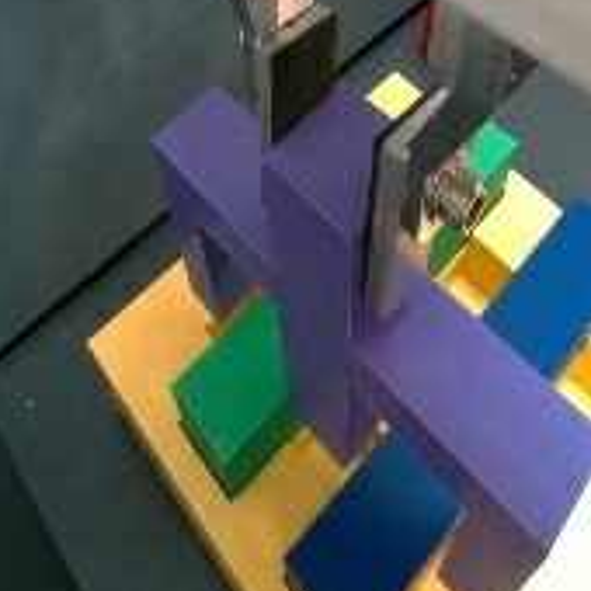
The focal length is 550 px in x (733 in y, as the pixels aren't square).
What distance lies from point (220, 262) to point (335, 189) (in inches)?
4.02

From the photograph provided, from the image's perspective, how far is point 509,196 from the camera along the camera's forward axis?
1.013 ft

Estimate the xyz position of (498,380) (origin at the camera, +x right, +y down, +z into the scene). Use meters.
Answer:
(0.054, 0.017, 0.144)

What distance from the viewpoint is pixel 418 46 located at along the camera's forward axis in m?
0.460

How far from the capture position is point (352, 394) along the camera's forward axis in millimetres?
171

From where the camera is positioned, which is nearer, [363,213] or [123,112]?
[363,213]

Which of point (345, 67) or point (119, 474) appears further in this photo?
point (345, 67)

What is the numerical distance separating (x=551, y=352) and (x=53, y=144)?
0.292m

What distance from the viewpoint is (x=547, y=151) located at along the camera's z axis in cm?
40.2

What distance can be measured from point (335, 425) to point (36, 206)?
237mm

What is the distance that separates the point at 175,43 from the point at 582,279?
0.273m

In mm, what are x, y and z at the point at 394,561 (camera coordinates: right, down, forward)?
(36, 73, 194)

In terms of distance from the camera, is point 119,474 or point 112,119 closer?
point 119,474

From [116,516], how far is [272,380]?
120mm

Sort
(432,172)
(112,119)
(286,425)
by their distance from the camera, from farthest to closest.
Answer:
(112,119), (286,425), (432,172)

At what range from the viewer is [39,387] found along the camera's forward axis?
324 millimetres

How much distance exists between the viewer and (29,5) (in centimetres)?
32.9

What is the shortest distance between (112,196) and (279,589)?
8.81 inches

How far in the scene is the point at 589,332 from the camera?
9.71 inches

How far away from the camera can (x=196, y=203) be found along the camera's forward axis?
190 mm

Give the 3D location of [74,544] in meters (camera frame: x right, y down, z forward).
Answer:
(-0.116, 0.098, 0.281)

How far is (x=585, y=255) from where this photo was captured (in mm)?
256

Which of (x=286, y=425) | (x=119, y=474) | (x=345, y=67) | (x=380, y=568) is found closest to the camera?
(x=380, y=568)
